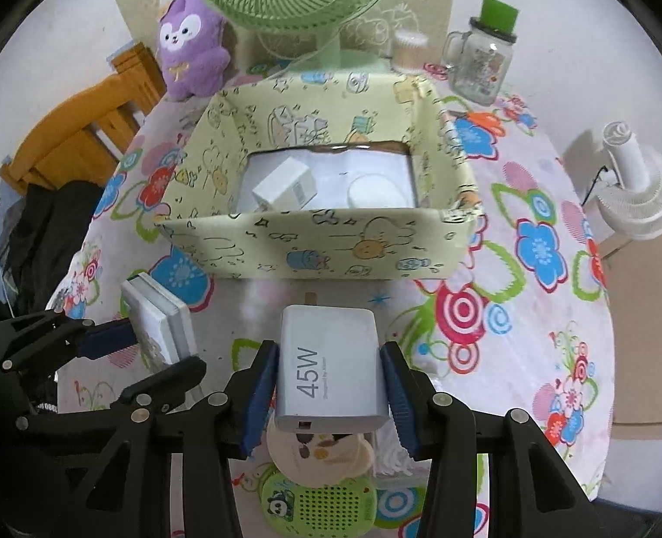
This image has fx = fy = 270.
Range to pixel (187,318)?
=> approx. 11.4 centimeters
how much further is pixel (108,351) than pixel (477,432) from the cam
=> approx. 4.9 centimeters
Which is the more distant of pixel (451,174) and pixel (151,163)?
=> pixel (151,163)
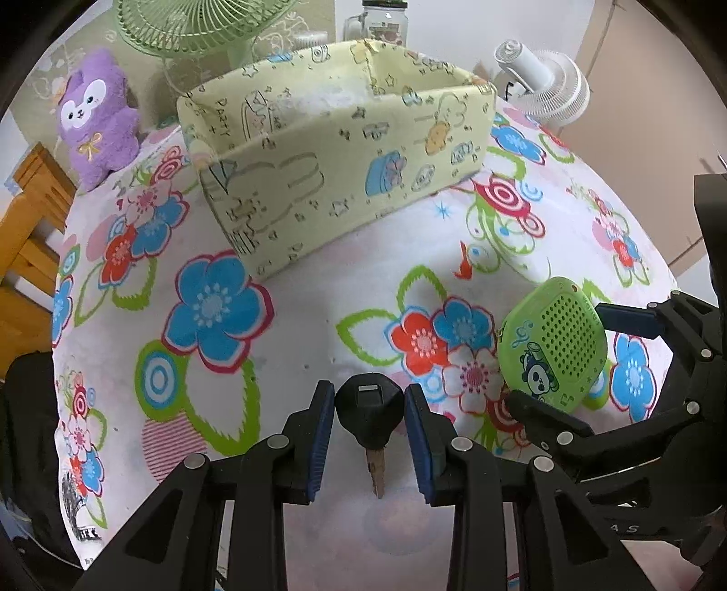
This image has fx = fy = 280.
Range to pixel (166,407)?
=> approx. 14.4 centimeters
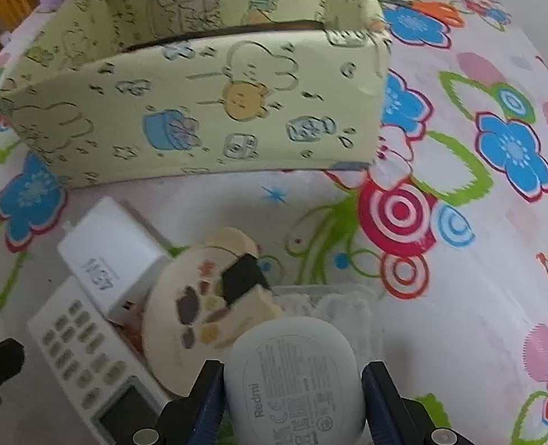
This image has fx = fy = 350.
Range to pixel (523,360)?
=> approx. 15.7 centimeters
